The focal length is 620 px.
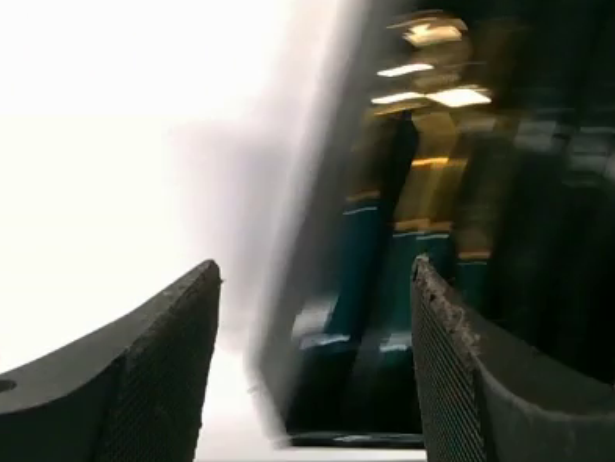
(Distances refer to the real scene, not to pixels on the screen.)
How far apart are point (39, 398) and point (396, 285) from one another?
26.1cm

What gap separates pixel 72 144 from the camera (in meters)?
0.259

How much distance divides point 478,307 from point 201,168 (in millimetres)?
177

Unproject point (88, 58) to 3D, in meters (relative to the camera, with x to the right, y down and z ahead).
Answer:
(-0.089, -0.070, 0.250)

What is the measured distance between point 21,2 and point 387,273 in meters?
0.204

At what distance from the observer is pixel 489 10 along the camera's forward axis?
0.920 feet

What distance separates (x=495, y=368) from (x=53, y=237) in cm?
23.0

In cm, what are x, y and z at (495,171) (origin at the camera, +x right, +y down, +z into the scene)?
(10.0, -3.2, 32.3)

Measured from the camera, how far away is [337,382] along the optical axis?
0.315 metres

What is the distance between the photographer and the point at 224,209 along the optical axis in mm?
290

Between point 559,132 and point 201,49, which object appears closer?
point 201,49

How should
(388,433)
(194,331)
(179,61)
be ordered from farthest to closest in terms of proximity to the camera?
(388,433), (179,61), (194,331)

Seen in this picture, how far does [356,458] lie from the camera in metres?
0.368

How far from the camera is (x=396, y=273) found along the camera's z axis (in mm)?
319

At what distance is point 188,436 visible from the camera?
117 millimetres

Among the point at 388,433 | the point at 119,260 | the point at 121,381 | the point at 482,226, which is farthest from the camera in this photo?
the point at 482,226

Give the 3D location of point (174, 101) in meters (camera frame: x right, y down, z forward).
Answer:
(-0.057, -0.056, 0.266)

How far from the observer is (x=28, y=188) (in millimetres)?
260

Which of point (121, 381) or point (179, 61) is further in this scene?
point (179, 61)

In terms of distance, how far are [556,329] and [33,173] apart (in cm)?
30.5

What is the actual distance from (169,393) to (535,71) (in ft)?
0.882

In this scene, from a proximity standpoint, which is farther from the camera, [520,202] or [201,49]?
[520,202]

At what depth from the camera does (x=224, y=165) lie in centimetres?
28.3
